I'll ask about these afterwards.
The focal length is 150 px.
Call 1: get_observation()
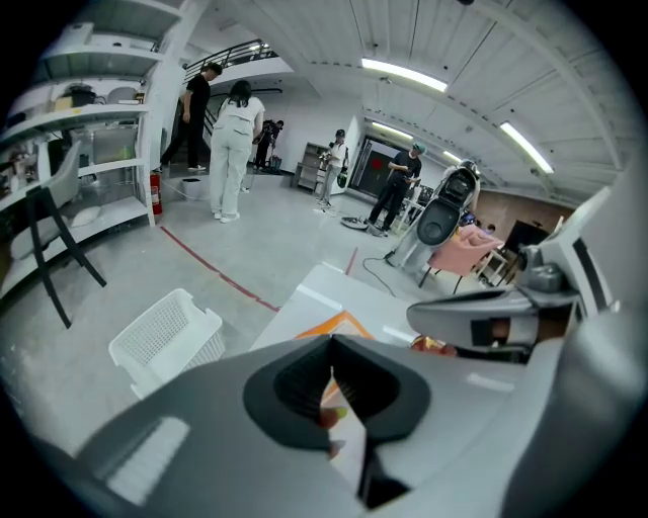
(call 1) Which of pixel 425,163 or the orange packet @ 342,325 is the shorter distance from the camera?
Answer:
orange packet @ 342,325
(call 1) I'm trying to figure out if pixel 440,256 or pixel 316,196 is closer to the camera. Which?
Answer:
pixel 440,256
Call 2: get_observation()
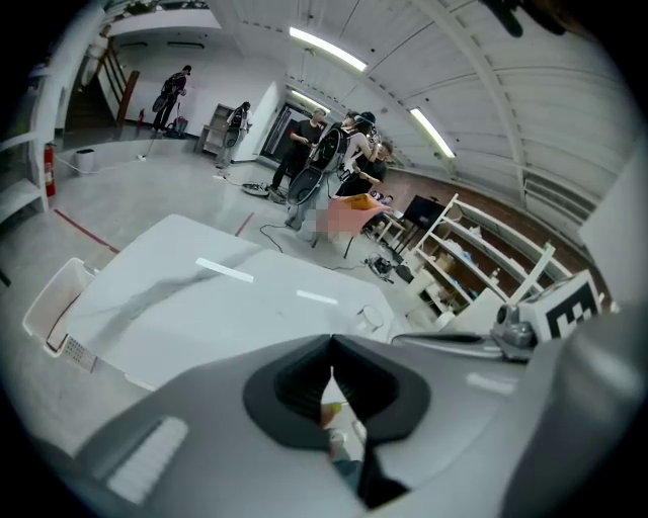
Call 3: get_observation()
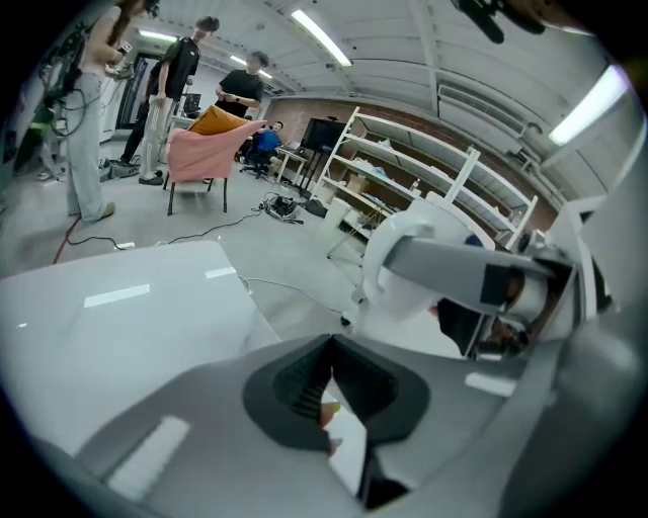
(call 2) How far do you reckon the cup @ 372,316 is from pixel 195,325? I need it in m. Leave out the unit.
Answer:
0.43
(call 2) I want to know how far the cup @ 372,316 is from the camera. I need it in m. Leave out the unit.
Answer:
0.41
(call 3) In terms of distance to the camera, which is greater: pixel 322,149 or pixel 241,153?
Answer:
pixel 241,153
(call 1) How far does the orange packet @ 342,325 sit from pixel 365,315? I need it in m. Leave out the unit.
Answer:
0.14
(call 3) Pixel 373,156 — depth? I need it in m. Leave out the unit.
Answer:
2.50
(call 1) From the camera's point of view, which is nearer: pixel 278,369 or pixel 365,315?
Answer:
pixel 278,369
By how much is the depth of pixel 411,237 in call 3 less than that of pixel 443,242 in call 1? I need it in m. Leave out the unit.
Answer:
1.16
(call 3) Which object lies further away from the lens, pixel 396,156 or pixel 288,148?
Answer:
pixel 288,148
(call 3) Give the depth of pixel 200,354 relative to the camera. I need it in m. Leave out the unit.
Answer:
0.14
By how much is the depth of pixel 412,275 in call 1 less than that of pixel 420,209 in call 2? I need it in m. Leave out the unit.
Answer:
1.71
